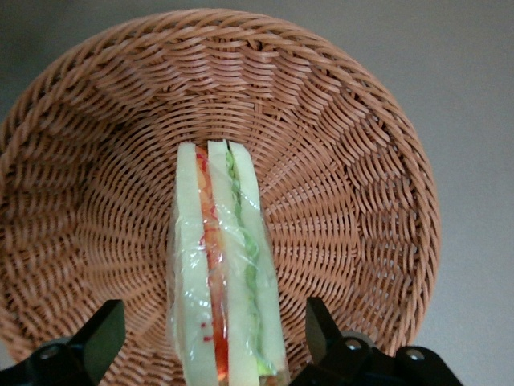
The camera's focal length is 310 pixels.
The basket located at (354, 202): nearer than 10 inches to the end effector's fingertips? (Y/N)
Y.
